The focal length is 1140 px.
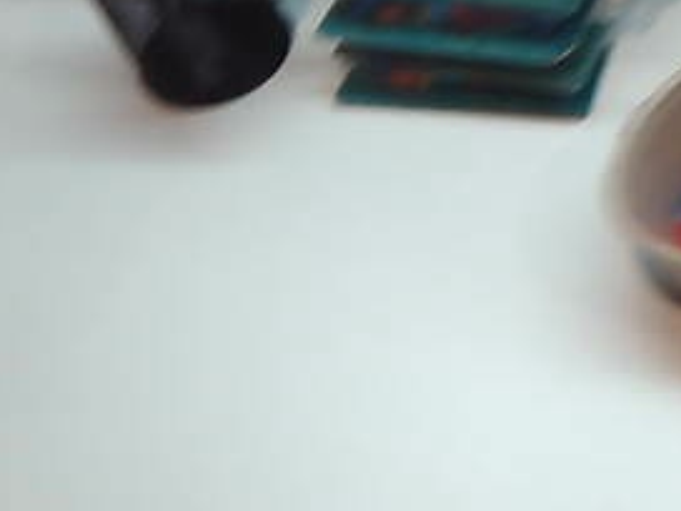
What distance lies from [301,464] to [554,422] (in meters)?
0.100

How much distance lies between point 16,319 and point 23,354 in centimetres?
2.2

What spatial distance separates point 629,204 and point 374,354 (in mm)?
121

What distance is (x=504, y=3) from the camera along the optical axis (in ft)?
1.691

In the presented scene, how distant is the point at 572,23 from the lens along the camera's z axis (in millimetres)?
510

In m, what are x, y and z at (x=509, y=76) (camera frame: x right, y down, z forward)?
(0.078, -0.083, 0.527)

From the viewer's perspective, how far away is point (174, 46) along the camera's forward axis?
1.920 feet

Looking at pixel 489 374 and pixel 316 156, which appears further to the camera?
pixel 316 156

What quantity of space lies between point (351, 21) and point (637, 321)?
0.216 meters

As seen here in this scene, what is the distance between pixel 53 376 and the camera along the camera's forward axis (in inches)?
20.26

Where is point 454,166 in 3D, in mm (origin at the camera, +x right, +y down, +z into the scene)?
(51, -41, 521)

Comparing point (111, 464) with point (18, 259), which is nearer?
point (111, 464)

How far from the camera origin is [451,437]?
42.9 cm

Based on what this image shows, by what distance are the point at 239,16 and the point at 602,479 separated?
0.306 meters

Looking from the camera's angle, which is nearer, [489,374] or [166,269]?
[489,374]

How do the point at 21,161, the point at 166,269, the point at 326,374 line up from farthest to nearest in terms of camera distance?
the point at 21,161
the point at 166,269
the point at 326,374

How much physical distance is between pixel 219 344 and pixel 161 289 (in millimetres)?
48

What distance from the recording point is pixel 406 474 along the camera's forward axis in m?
0.425

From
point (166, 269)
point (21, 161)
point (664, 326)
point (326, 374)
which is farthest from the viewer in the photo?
point (21, 161)

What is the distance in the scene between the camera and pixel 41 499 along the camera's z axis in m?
0.474

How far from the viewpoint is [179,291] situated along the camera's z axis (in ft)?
1.718

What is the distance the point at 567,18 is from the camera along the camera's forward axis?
51.2cm

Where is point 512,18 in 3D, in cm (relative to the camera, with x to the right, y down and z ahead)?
(7.8, -10.7, 52.1)
